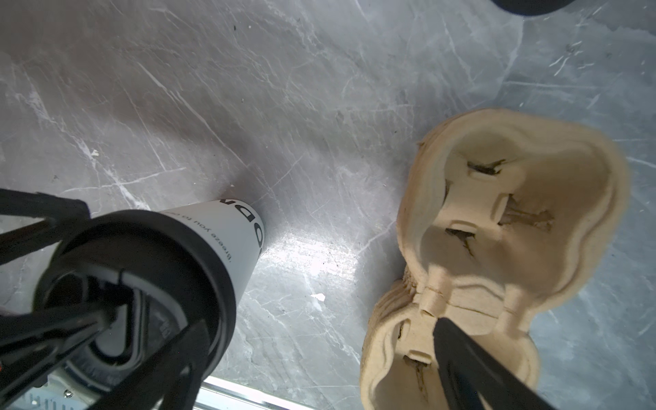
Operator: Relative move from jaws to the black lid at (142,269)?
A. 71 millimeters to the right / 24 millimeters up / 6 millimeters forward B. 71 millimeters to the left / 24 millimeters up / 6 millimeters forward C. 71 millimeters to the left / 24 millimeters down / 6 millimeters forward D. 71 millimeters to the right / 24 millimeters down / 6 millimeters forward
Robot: B
